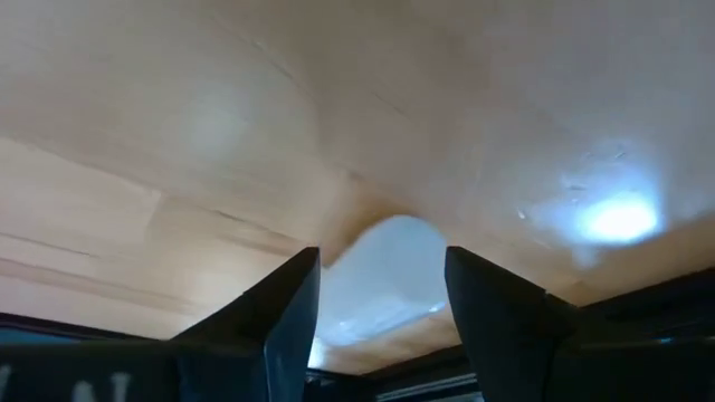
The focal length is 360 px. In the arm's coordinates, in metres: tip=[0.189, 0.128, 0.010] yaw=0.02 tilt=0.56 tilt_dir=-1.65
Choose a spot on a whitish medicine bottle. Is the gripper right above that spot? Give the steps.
Whitish medicine bottle: pixel (384, 274)
Going straight down, the gripper lands at: (391, 197)
Error right in the image ≈ 0.000 m
Error up in the image ≈ -0.024 m
Image right, in the arm's axes = (cos(yaw), sin(yaw)) = (cos(0.02), sin(0.02)) = (1.000, 0.020)
Image up, in the arm's axes = (-sin(yaw), cos(yaw)) = (-0.020, 1.000)
Move = error right × image right + error up × image up = 0.000 × (1.000, 0.020) + (-0.024) × (-0.020, 1.000) = (0.000, -0.024) m
Goal = tip + move = (0.189, 0.128) + (0.000, -0.024) = (0.189, 0.104) m
Distance to move = √(0.000² + (-0.024)²) = 0.024 m
Lined up (within 0.02 m)? 0.024 ≥ 0.02, so no
